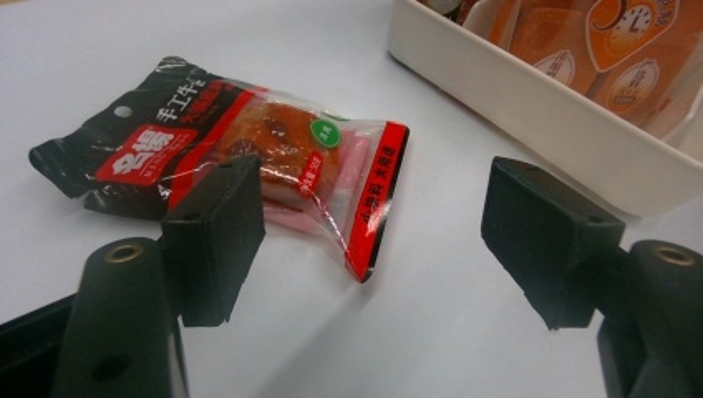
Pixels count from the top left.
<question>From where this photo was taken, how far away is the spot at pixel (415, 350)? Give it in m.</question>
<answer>Looks like 0.148 metres.</answer>
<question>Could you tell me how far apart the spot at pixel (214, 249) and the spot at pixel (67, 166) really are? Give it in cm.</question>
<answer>I get 12.3 centimetres.</answer>
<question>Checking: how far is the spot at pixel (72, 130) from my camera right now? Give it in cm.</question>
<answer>That's 18.7 centimetres.</answer>
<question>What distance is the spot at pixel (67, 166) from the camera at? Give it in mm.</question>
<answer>About 151 millimetres from the camera.</answer>
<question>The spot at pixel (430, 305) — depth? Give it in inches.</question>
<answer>Somewhere near 6.3 inches.</answer>
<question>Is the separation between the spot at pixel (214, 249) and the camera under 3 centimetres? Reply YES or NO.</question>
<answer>NO</answer>
